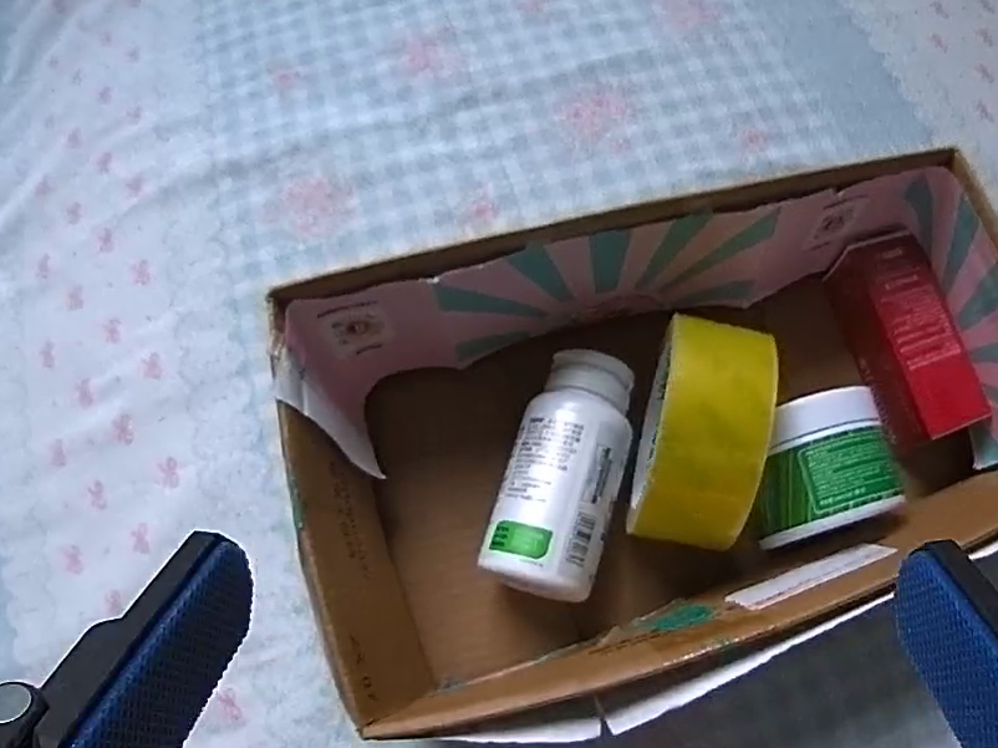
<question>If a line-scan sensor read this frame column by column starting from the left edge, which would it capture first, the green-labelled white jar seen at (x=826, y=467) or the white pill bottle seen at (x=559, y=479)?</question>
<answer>The white pill bottle.</answer>
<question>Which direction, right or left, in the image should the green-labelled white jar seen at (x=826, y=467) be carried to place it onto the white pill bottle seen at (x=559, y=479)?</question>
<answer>Left.</answer>
